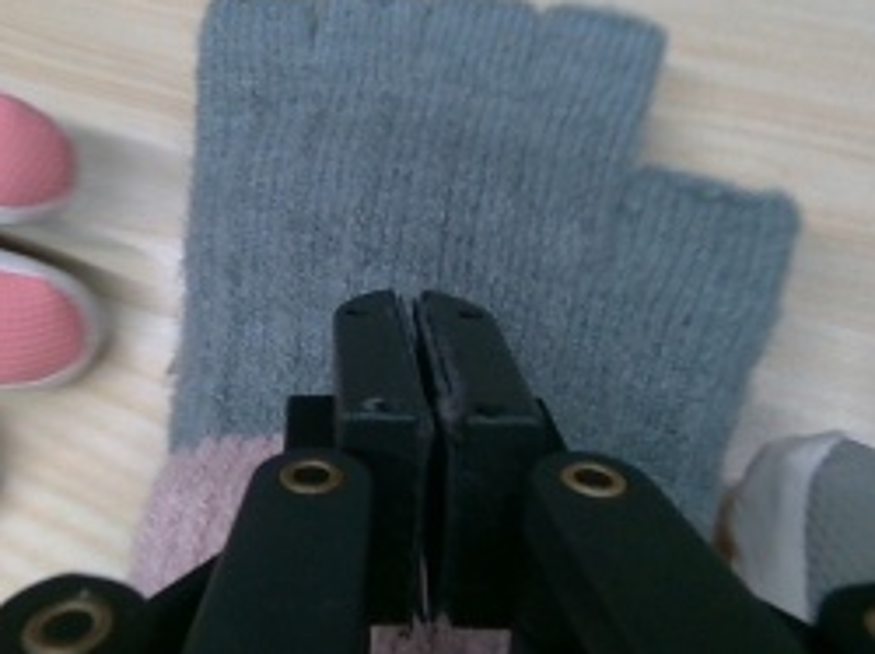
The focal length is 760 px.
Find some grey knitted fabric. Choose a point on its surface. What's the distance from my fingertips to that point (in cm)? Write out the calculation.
Where the fingertips would meet: at (391, 341), depth ≈ 11.2 cm
Grey knitted fabric: at (421, 117), depth ≈ 14.5 cm
Forward = object depth - fingertip depth = 14.5 - 11.2 = 3.3 cm
Right of the fingertips ≈ 0.8 cm
Down from the fingertips ≈ -4.1 cm
Total distance = sqrt(forward^2 + right^2 + down^2) = sqrt(3.3^2 + 0.8^2 + (-4.1)^2) = 5.3 cm
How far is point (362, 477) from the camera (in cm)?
7.0
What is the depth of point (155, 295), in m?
0.17
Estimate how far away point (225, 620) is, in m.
0.05
